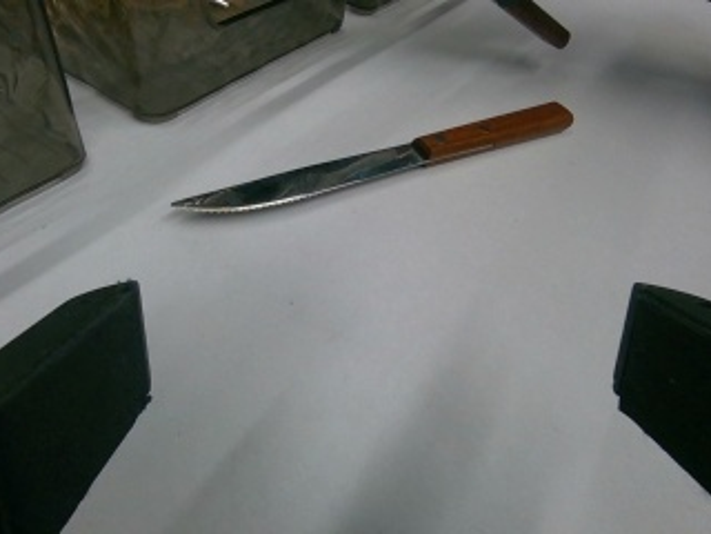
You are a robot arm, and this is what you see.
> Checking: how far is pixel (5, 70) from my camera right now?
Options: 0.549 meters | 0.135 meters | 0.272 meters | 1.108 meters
0.135 meters
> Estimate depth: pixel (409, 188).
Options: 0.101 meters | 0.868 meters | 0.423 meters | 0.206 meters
0.206 meters
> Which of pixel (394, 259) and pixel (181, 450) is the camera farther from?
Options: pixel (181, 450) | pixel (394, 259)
pixel (394, 259)
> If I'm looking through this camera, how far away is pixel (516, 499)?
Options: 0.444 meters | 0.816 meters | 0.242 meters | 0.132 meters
0.132 meters
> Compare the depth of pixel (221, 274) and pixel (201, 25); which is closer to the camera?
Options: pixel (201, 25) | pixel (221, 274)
pixel (221, 274)
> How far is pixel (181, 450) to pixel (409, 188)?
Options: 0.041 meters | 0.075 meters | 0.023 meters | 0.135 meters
0.135 meters
